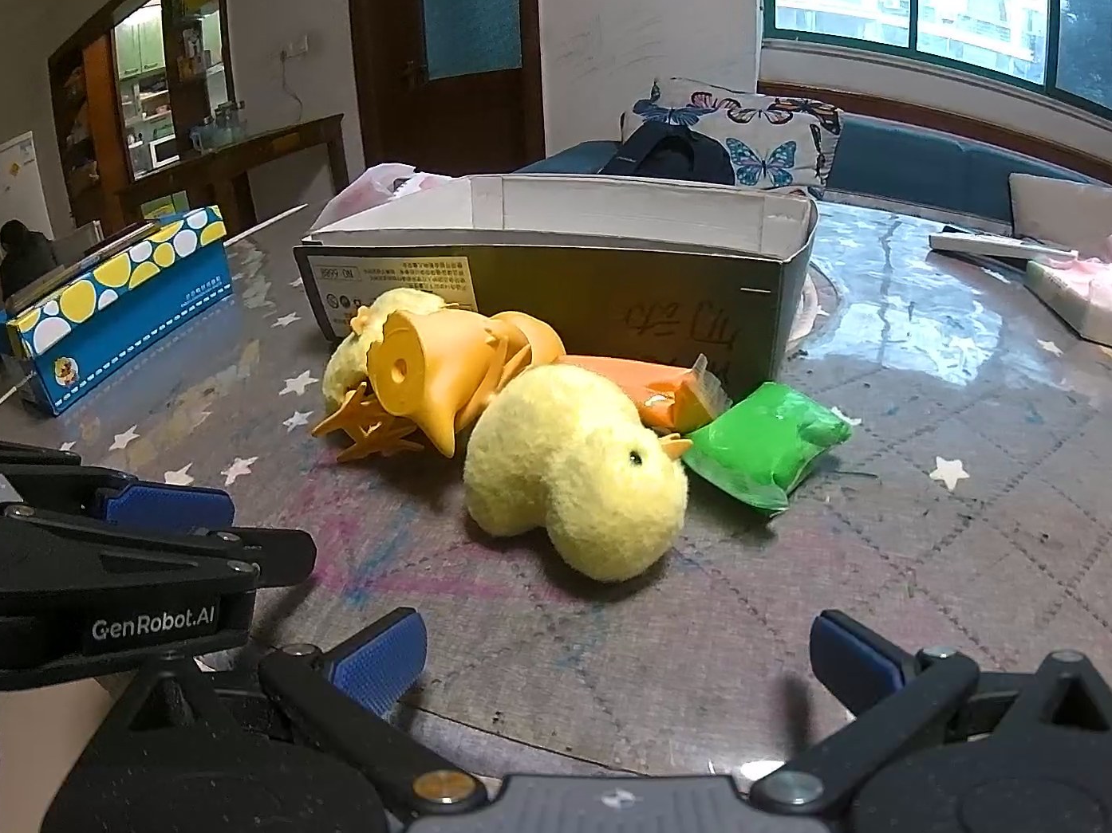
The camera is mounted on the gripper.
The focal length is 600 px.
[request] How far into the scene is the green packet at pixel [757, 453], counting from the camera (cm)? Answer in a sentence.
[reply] Seen from the camera, the green packet at pixel [757, 453] lies at a depth of 20.7 cm.
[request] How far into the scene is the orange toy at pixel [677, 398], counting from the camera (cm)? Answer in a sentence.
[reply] Seen from the camera, the orange toy at pixel [677, 398] lies at a depth of 21.2 cm.
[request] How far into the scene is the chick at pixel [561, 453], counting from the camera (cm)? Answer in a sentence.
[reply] Seen from the camera, the chick at pixel [561, 453] lies at a depth of 18.2 cm.
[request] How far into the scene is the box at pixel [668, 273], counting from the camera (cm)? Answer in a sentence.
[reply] Seen from the camera, the box at pixel [668, 273] lies at a depth of 24.2 cm.
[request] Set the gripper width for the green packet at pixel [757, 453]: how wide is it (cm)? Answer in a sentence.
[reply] The green packet at pixel [757, 453] has a width of 3.8 cm.
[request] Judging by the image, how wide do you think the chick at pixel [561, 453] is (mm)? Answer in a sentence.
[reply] The width of the chick at pixel [561, 453] is 75 mm.
